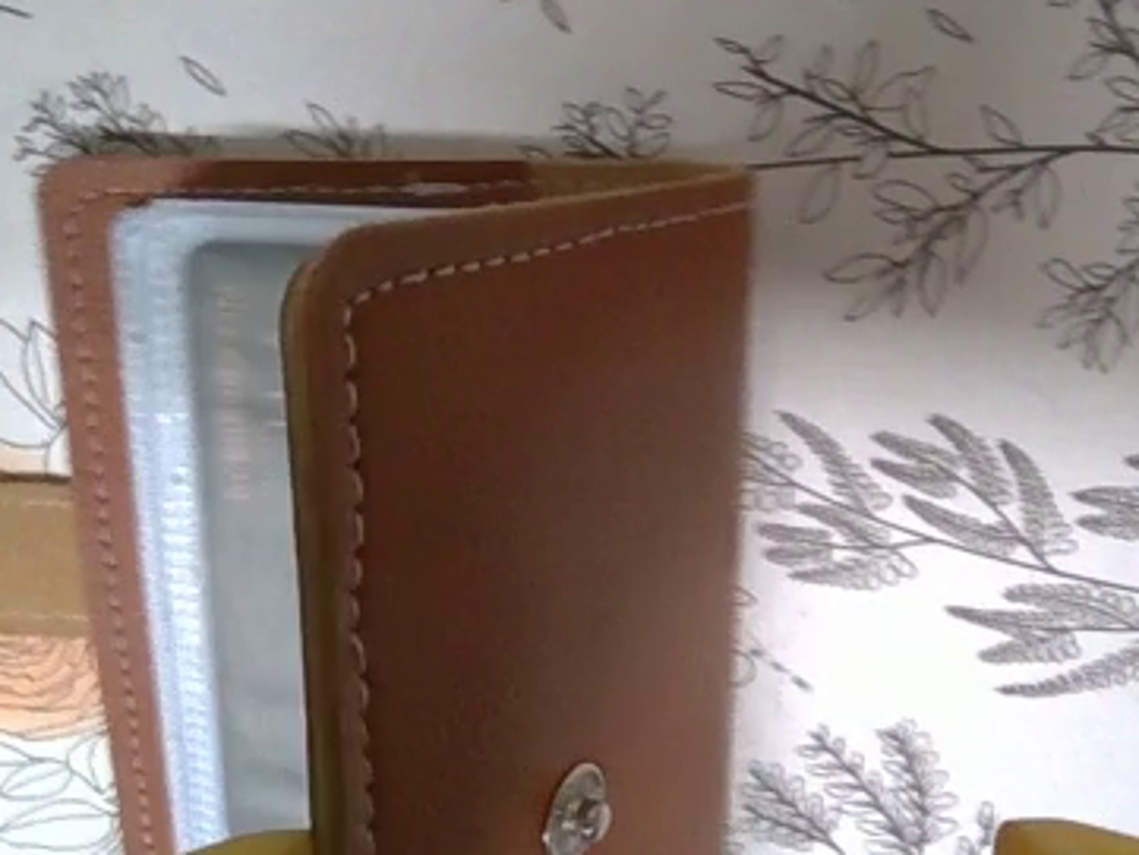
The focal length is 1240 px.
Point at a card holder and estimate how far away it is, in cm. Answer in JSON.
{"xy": [405, 414], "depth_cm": 8.7}
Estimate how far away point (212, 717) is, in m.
0.152
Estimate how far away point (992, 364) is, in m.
0.152
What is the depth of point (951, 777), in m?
0.168
